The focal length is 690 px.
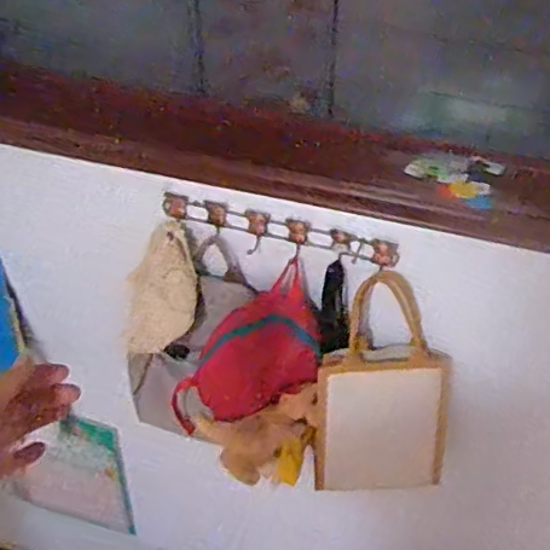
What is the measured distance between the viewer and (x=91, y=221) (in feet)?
5.330

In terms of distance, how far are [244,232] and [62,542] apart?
1.195 metres

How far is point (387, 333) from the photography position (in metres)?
1.271

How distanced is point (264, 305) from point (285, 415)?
0.203 meters

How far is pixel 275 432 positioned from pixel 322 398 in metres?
0.104

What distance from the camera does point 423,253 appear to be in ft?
3.904

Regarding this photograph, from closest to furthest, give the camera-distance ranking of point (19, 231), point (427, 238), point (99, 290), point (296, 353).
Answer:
point (427, 238)
point (296, 353)
point (19, 231)
point (99, 290)

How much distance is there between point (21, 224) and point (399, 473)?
0.950 meters

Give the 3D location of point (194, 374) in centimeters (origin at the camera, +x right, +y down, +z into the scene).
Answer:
(-15.2, 18.8, 136.8)

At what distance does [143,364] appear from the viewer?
1.428 meters

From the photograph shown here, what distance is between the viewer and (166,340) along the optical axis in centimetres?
137.6

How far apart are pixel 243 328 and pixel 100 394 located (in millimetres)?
764

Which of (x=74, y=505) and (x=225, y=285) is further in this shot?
(x=74, y=505)

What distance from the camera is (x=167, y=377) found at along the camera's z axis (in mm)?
1403

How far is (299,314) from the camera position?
1.269m

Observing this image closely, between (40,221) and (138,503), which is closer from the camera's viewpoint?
(40,221)

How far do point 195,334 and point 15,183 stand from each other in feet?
1.625

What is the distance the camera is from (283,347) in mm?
1299

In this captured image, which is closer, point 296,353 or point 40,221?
point 296,353

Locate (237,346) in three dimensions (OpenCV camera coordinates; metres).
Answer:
(-0.068, 0.133, 1.327)

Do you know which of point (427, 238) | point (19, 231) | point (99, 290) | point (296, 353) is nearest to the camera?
point (427, 238)

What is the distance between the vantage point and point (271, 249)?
1.239 m

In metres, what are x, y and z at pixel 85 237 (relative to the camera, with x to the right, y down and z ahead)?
(-0.432, -0.089, 1.639)
